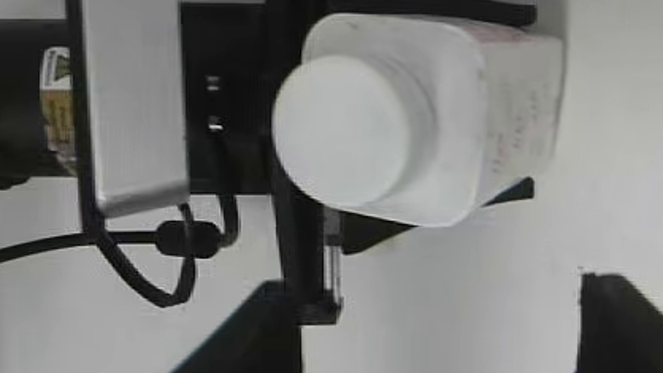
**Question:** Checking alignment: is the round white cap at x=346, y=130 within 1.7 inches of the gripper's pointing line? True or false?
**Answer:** true

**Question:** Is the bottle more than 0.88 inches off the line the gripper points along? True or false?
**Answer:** false

